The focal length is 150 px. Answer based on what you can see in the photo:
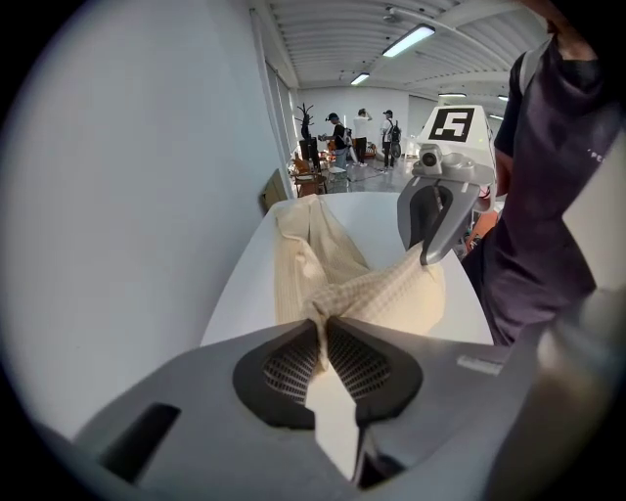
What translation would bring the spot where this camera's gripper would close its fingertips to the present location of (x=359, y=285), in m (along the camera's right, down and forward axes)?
(0.029, -0.021, 0.015)

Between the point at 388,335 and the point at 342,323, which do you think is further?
the point at 342,323

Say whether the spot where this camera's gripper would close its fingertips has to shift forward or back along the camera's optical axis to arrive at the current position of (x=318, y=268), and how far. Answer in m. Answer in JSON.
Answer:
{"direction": "forward", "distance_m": 0.226}

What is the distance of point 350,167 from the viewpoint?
3965mm

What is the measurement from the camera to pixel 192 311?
1.006 ft

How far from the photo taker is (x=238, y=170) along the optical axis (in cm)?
61.2

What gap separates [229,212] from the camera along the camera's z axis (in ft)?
1.775

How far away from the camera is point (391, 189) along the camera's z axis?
2947 mm

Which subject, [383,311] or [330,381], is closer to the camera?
[383,311]

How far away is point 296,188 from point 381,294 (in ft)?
7.226

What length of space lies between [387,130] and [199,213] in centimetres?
509.5

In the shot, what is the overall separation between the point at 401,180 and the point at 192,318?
4.248 m

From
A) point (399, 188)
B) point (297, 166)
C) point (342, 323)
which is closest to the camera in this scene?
point (342, 323)

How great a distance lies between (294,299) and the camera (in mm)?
290

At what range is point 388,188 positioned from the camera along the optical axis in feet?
9.789

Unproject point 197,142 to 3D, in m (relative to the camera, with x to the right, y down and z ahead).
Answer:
(-0.393, -0.349, 0.341)

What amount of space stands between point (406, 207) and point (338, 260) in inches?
7.85

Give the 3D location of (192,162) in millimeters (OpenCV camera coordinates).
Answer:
(-385, -265, 336)

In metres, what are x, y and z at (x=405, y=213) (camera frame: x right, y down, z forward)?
(0.108, -0.043, 0.164)

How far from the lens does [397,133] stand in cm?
336.9

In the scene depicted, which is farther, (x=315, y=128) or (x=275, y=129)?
(x=315, y=128)

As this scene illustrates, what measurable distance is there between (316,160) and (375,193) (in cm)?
272.0

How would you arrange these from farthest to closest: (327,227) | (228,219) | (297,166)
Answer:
(297,166) → (228,219) → (327,227)

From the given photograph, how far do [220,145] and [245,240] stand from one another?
427 millimetres

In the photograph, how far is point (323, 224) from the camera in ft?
1.461

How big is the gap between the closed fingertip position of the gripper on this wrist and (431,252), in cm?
11.2

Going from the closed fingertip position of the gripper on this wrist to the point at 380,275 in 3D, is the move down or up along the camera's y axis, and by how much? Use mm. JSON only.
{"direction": "up", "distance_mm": 28}
